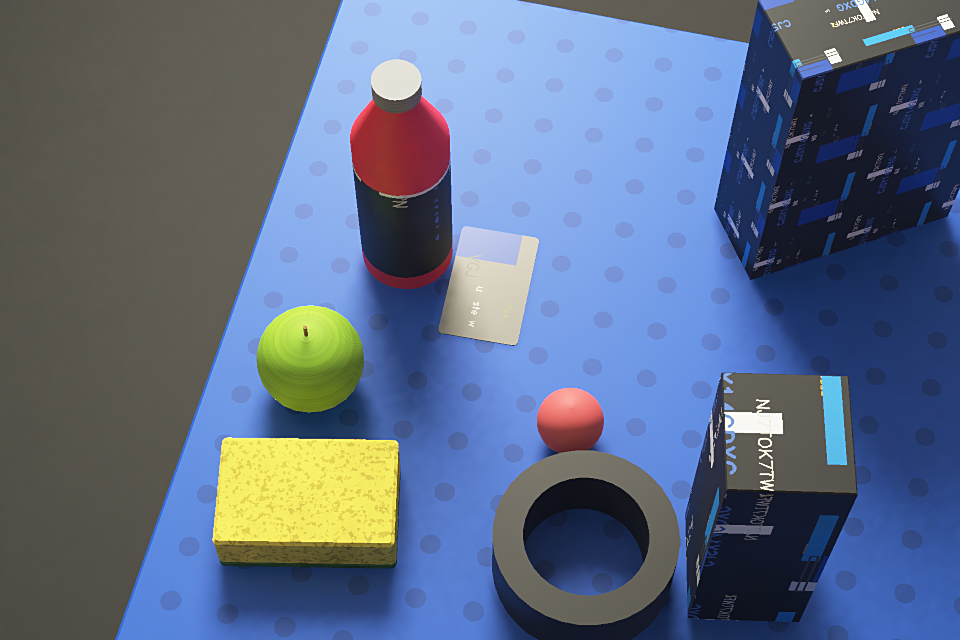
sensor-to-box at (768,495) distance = 92.1 cm.
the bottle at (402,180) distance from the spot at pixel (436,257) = 10.6 cm.
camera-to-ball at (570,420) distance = 110.8 cm.
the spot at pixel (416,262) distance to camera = 117.3 cm.
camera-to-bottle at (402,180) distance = 108.7 cm.
